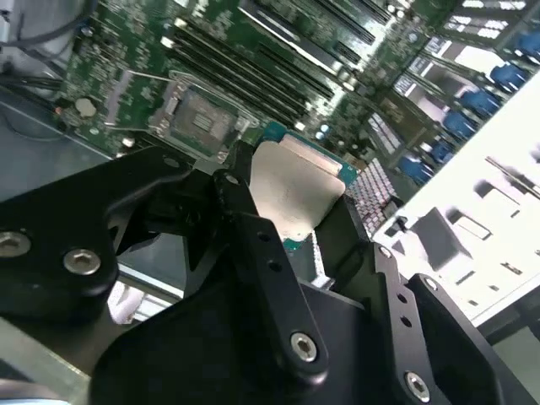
How far from the spot at (447, 183) is the open cpu socket at (203, 118) (metres)? Use a full sentence.
Answer:
The vector from the open cpu socket at (203, 118) to the spot at (447, 183) has a length of 0.244 m.
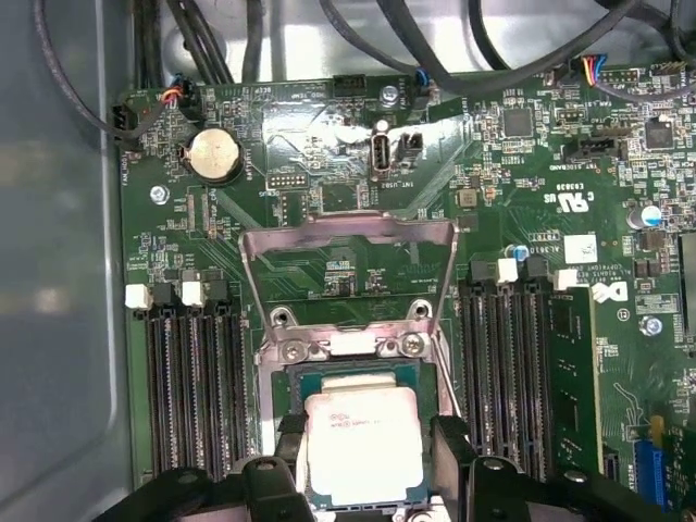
How far from the open socket at (348, 375) is the cpu at (362, 440) (metres)? Use a full sentence.
Answer:
The vector from the cpu at (362, 440) to the open socket at (348, 375) has a length of 0.025 m.
